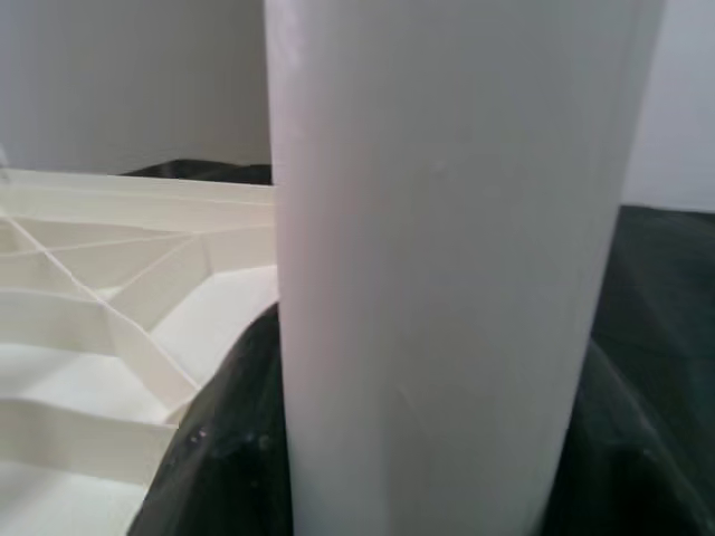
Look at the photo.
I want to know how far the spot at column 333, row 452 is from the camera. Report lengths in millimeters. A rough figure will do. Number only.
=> 57
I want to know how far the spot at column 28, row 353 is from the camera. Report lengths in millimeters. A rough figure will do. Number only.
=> 222
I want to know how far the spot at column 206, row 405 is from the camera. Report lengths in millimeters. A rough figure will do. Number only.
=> 61
